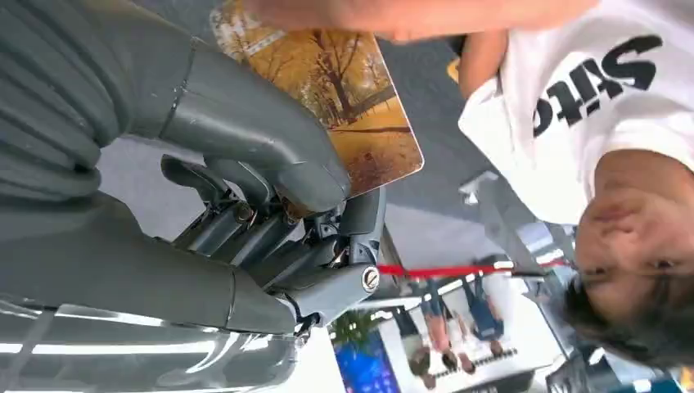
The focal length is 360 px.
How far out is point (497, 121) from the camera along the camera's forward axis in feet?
2.422

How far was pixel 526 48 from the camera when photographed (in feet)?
2.111

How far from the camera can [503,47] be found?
0.666 meters

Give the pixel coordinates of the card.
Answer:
(352, 98)

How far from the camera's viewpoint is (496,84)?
0.719 metres
